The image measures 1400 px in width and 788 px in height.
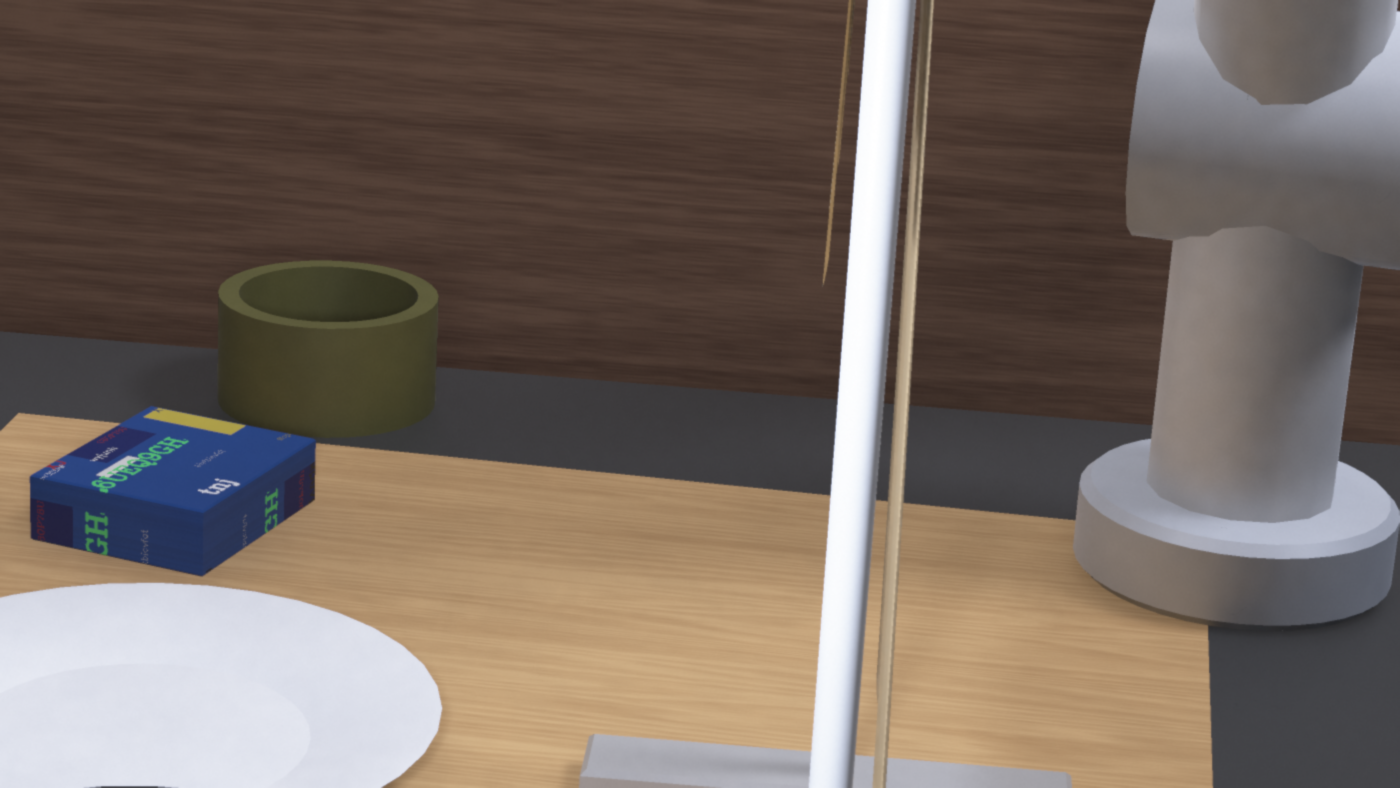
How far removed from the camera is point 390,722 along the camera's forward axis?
3.557 ft

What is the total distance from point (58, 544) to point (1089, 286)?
0.65 metres

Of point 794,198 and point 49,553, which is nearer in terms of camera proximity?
point 49,553

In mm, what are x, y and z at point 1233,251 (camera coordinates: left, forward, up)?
(-197, 1209, 53)

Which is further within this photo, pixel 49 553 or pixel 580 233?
pixel 580 233

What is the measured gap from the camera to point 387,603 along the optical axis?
1208 mm

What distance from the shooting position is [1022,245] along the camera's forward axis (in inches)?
66.75

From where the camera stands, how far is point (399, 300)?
1.42 meters

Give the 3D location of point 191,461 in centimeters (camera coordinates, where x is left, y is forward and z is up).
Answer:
(19.5, 125.8, -2.6)

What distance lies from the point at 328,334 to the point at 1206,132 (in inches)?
15.02

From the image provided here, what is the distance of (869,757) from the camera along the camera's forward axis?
108.2 centimetres

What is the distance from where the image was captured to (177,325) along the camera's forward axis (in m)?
1.75

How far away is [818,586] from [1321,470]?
0.642 ft

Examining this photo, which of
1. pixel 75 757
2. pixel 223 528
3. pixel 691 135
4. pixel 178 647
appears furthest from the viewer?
pixel 691 135

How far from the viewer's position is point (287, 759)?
3.523 feet

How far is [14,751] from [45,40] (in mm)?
712

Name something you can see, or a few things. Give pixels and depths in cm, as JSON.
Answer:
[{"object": "box", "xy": [173, 490], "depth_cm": 122.9}]

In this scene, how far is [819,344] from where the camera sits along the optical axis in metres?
1.72
